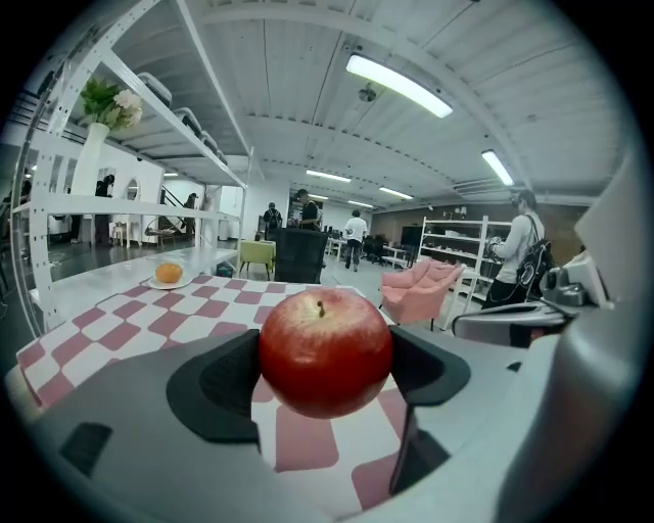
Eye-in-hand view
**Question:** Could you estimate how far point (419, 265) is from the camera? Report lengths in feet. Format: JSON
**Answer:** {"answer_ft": 6.2}

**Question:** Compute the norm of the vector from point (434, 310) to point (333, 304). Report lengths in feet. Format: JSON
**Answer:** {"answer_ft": 5.9}

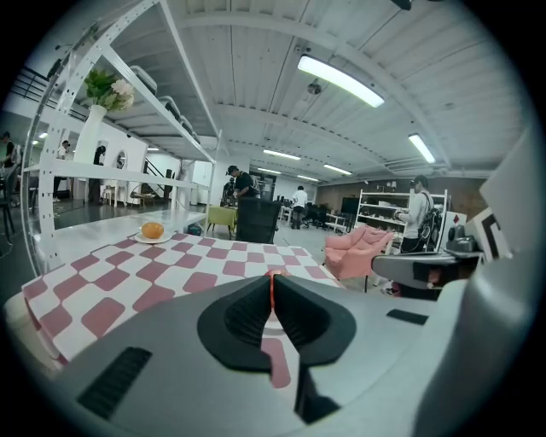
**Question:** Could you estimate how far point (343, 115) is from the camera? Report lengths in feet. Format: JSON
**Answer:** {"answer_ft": 6.8}

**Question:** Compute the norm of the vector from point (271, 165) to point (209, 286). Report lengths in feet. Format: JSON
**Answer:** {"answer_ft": 18.2}

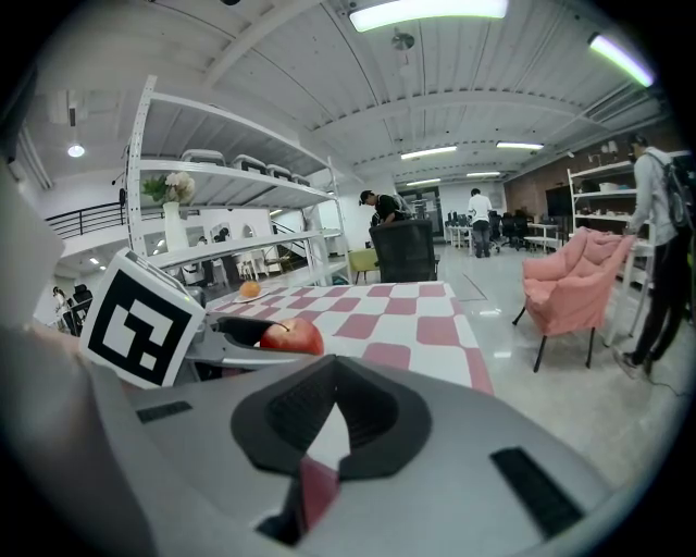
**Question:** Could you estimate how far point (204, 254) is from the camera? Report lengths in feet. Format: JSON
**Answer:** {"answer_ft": 2.1}

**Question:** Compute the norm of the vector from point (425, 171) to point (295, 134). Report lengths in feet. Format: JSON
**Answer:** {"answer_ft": 14.9}

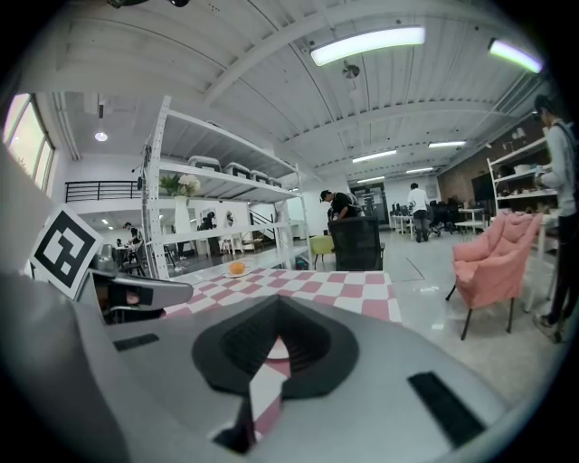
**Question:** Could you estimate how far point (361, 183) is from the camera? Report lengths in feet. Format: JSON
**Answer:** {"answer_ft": 16.2}

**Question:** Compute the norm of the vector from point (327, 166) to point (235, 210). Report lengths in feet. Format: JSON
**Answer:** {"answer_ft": 11.5}

